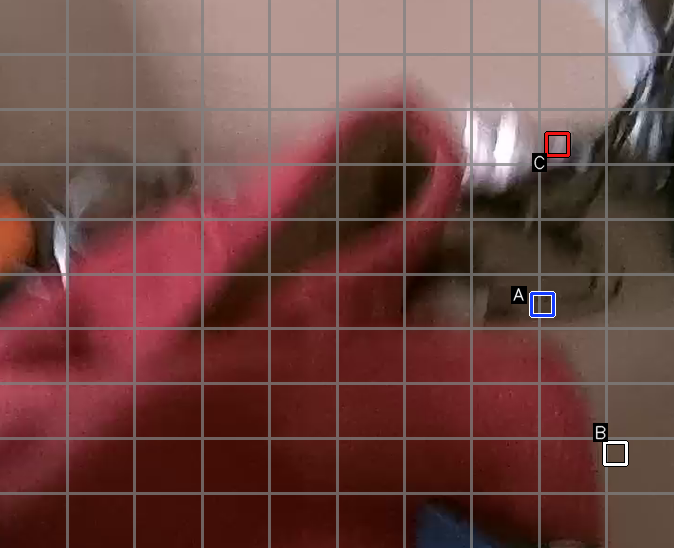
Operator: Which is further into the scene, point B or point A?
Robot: point A
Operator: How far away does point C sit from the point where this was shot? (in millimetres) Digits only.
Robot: 327
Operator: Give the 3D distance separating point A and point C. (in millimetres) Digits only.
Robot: 78
